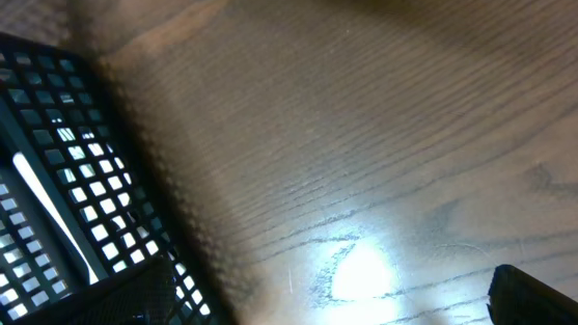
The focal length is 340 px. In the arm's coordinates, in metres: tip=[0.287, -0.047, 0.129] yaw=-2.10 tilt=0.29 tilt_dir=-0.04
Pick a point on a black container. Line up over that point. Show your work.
Black container: pixel (63, 128)
Going straight down, the gripper lands at: (357, 179)
Error right in the picture ≈ -0.170 m
Error up in the picture ≈ 0.035 m
Picture right, in the arm's axes = (cos(yaw), sin(yaw)) = (cos(-2.10), sin(-2.10)) = (-0.505, -0.863)
Picture up, in the arm's axes = (-sin(yaw), cos(yaw)) = (0.863, -0.505)
Move = error right × picture right + error up × picture up = -0.170 × (-0.505, -0.863) + 0.035 × (0.863, -0.505) = (0.116, 0.129) m
New position = tip + move = (0.287, -0.047) + (0.116, 0.129) = (0.403, 0.082) m
Distance to move = √(0.116² + 0.129²) = 0.173 m
Already lined up (within 0.02 m)? 0.173 ≥ 0.02, so no
